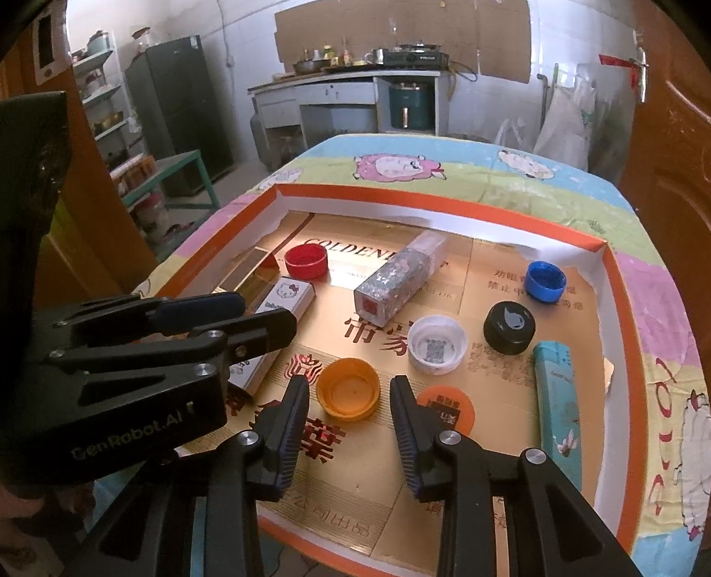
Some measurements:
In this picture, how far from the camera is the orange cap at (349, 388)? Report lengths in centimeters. It's roughly 13.3 centimeters from the lens.
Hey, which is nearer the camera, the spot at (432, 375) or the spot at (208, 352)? The spot at (208, 352), by the look of it.
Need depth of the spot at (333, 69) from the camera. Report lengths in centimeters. It's roughly 124.1 centimeters from the lens.
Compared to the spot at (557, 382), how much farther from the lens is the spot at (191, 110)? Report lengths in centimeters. 170.7 centimeters.
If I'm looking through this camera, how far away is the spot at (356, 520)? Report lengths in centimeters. Approximately 9.2 centimeters.
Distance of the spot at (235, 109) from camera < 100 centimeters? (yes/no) no
